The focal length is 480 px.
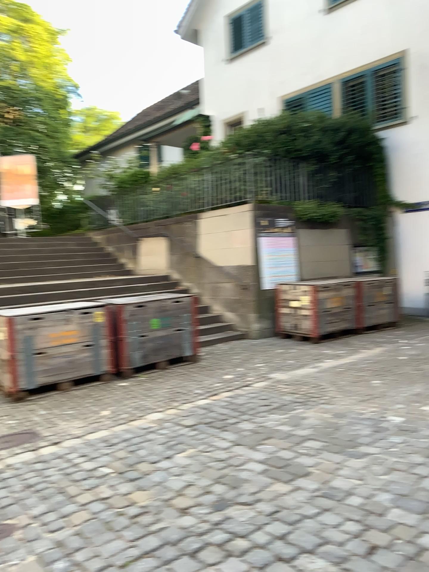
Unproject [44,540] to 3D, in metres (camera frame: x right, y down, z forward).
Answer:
(-0.88, 1.36, 2.47)

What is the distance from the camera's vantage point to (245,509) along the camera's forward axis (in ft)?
8.49

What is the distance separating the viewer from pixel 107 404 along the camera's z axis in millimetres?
4938

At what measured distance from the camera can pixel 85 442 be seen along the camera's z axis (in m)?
3.87

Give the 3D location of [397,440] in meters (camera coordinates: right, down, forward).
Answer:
(1.31, 1.14, 3.37)

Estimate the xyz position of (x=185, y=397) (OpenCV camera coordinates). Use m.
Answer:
(-0.29, 1.23, 4.96)

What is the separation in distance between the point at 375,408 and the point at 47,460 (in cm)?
271

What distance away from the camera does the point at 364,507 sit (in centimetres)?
250

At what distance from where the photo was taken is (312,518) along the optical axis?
243cm

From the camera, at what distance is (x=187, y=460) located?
335 cm

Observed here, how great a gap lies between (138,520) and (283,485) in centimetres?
87

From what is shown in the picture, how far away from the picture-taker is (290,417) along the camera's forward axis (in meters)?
4.05

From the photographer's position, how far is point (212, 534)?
7.81 feet

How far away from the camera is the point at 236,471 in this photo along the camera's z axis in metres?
3.09
